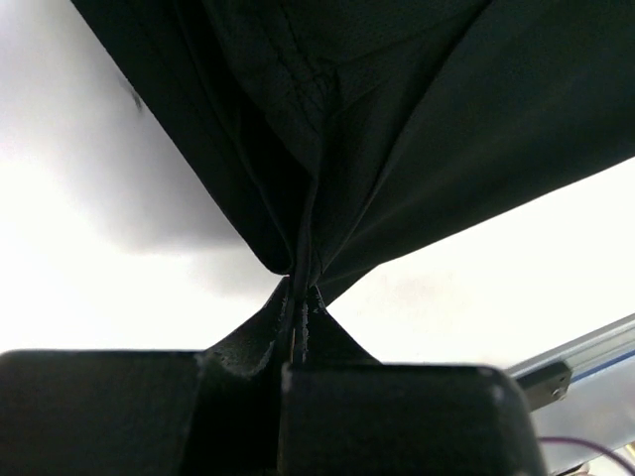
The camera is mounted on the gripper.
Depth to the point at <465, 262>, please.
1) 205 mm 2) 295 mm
1
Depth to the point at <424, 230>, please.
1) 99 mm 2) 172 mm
2
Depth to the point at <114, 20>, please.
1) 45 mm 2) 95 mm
2
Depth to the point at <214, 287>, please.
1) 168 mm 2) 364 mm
1
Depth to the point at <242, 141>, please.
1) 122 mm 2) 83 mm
1
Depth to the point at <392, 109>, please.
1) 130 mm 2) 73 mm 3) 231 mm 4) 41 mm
1
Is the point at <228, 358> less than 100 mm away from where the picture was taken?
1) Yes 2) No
1
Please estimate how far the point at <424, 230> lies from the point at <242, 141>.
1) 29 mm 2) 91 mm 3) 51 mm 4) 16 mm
2
